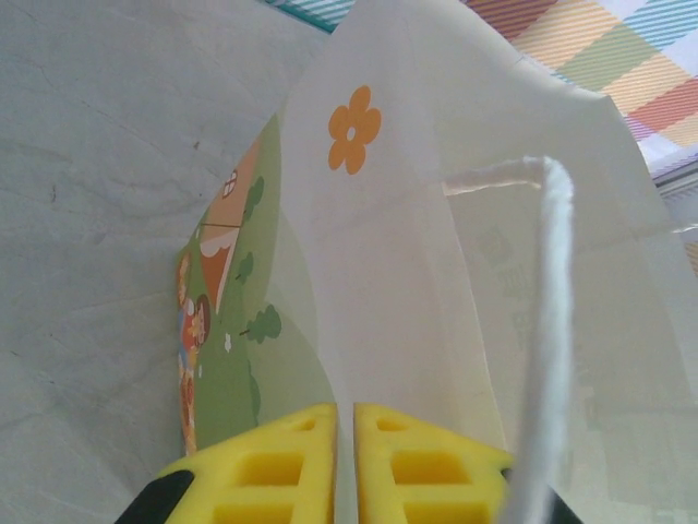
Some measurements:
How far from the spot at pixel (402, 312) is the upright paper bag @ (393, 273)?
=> About 1.1 cm
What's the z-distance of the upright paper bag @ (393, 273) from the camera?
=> About 11.8 cm
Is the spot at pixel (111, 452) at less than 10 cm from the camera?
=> No
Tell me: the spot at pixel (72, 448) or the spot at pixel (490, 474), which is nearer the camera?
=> The spot at pixel (490, 474)
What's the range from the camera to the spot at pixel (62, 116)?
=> About 31.3 cm
